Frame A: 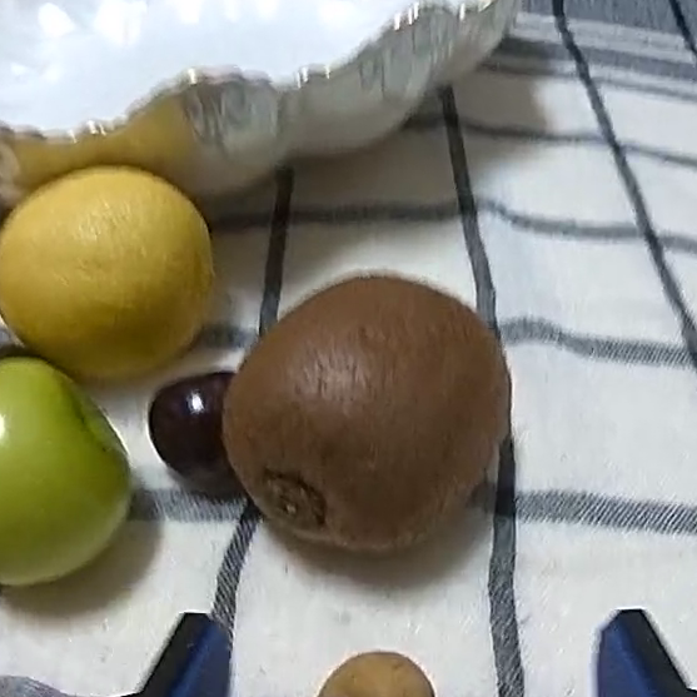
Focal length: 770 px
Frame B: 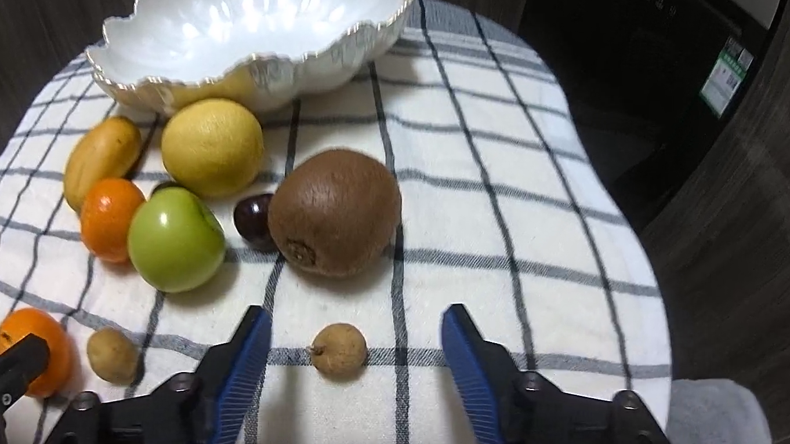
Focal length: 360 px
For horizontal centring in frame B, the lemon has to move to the right.
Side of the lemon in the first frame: left.
